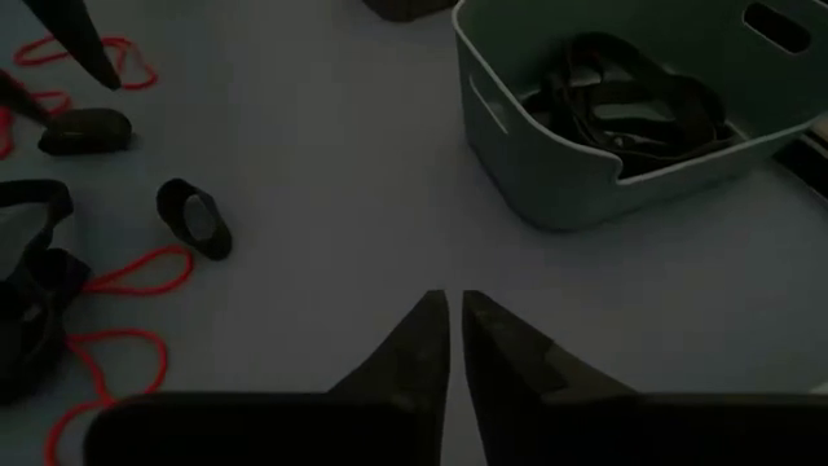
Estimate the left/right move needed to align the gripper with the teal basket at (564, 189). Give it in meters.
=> 0.060m right.
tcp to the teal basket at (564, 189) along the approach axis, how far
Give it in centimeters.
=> 10.2cm.
